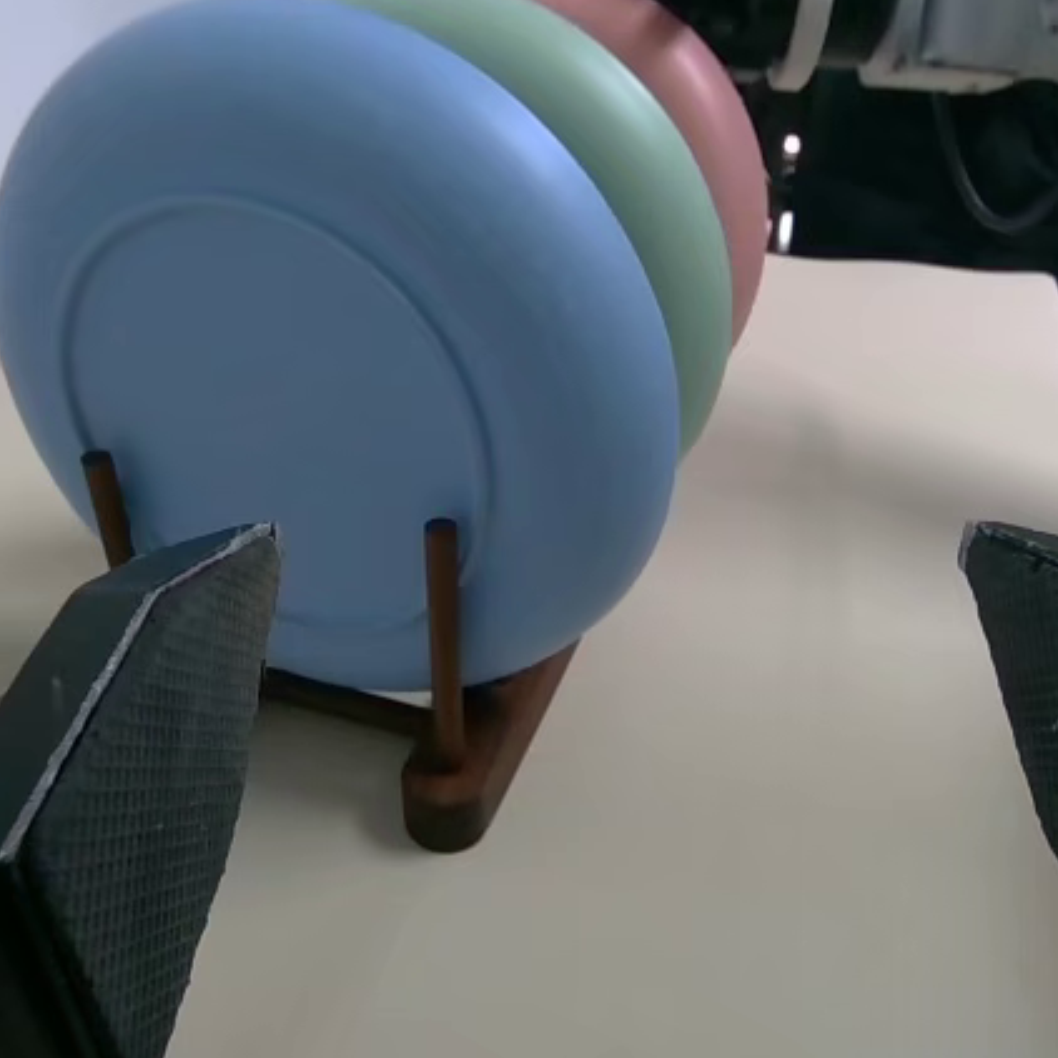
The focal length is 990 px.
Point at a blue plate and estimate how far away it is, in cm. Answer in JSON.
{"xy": [307, 277], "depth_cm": 20.0}
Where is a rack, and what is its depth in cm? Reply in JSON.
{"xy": [472, 735], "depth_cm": 27.0}
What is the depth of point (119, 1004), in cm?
6.4
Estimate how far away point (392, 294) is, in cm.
19.4
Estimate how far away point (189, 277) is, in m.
0.209
